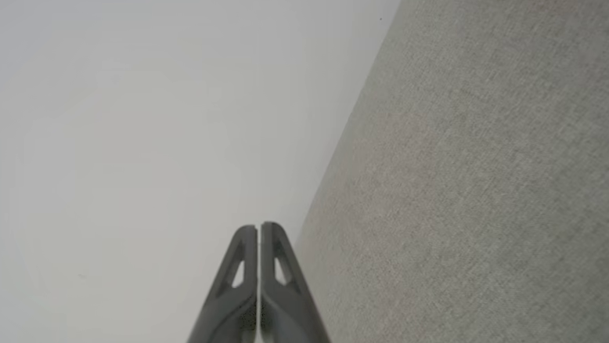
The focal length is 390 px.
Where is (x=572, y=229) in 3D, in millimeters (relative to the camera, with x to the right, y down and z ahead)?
(105, 23, 166)

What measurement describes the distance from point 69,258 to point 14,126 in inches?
9.01

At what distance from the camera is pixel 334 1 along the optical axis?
1.695 ft

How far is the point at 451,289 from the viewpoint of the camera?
0.705 ft

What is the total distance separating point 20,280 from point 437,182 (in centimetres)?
66.1

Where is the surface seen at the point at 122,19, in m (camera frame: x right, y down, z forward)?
(-0.230, -0.193, 0.461)

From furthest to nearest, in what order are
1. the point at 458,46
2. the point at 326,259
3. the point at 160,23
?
1. the point at 160,23
2. the point at 326,259
3. the point at 458,46

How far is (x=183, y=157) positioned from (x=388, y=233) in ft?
1.202

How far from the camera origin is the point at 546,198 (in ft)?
0.585

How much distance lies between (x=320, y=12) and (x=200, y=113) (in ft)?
0.695

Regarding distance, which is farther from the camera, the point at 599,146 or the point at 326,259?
the point at 326,259

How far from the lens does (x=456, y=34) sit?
0.268 m

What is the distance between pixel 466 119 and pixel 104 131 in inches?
18.37

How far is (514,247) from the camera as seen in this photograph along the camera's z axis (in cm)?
18.7

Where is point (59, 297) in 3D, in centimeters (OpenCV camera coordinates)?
(-41.6, 21.7, 60.5)

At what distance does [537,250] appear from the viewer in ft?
0.580

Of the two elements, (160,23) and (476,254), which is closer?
(476,254)

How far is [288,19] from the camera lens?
51.0 cm

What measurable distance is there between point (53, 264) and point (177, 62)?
1.286 feet

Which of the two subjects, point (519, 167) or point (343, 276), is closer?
point (519, 167)

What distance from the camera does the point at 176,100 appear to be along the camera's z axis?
51.8 cm

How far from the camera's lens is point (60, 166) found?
52.1cm

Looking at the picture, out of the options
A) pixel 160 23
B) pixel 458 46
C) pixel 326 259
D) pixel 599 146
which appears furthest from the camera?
pixel 160 23
